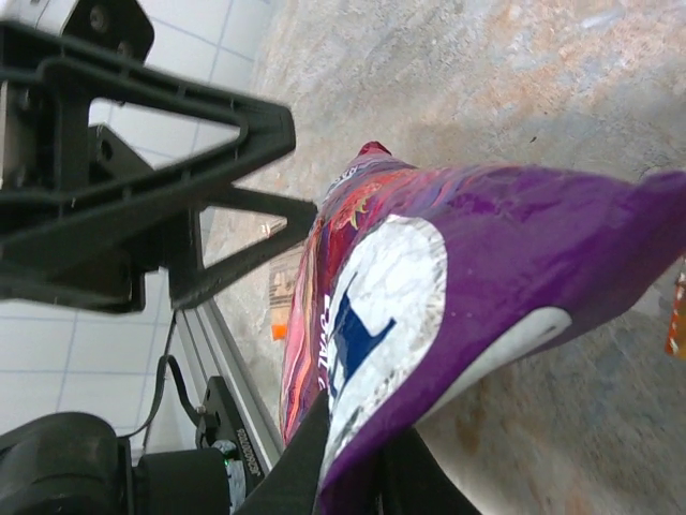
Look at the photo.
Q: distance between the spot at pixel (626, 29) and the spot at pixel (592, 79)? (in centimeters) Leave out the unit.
1.5
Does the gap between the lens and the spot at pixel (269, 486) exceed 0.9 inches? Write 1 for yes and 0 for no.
1
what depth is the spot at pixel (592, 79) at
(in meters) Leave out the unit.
0.127
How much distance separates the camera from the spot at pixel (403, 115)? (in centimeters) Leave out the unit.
20.5
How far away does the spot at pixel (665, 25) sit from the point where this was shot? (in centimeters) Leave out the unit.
11.3
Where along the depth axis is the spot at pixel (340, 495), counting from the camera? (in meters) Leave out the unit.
0.069
